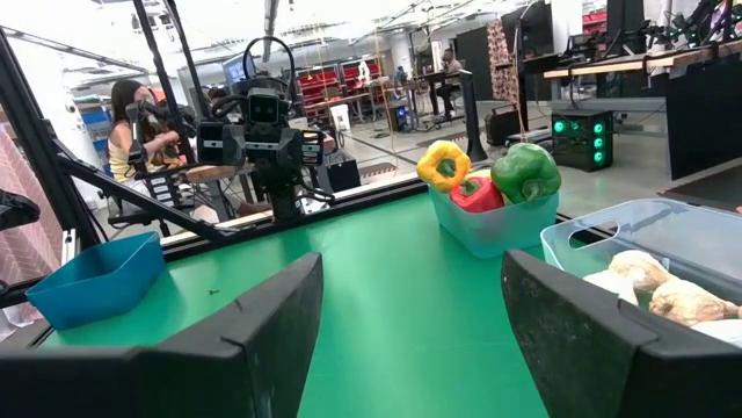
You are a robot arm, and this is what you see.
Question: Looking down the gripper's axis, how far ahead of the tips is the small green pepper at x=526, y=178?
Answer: Roughly 34.9 centimetres

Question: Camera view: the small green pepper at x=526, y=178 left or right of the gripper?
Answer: Right

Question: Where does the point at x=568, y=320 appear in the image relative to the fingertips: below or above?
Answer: Below

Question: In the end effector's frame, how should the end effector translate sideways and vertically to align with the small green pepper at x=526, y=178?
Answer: 18.1 centimetres right, then 7.2 centimetres down

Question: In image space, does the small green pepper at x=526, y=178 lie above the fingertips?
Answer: Yes

